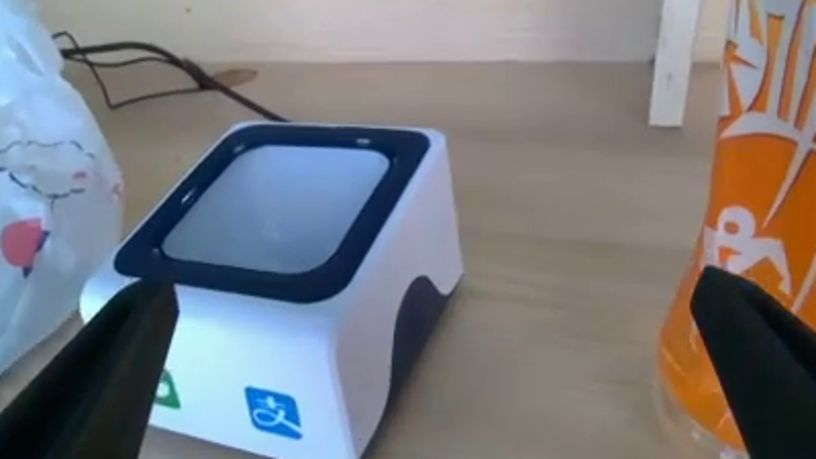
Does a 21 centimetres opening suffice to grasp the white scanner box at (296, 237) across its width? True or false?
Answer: true
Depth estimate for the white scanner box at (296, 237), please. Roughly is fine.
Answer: 23 centimetres
